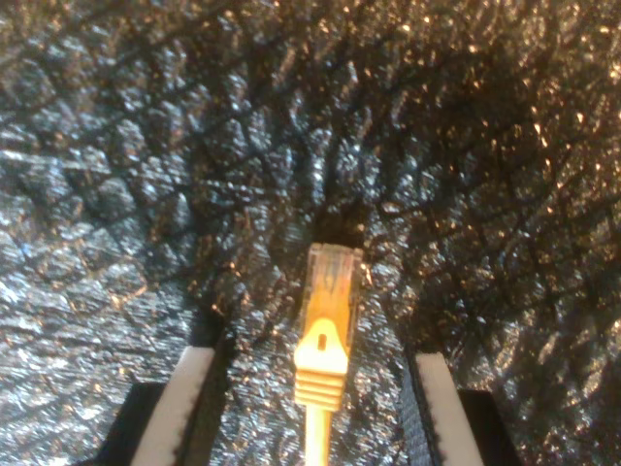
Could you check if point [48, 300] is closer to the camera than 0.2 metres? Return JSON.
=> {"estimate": true}
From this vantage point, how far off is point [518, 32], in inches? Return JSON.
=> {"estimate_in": 4.6}
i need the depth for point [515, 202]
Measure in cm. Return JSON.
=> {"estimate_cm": 13.1}
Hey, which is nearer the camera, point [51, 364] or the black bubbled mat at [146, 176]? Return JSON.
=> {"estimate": "black bubbled mat at [146, 176]"}
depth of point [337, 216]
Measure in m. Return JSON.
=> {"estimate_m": 0.130}
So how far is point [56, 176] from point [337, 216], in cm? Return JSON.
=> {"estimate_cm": 5.8}
